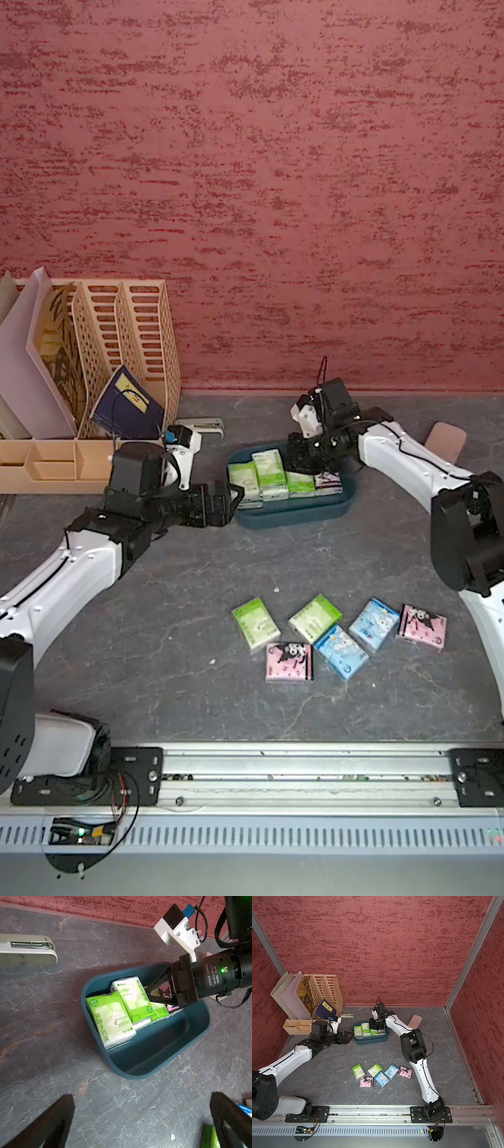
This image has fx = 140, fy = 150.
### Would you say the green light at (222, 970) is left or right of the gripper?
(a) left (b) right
(b)

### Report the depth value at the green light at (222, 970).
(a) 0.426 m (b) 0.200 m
(b)

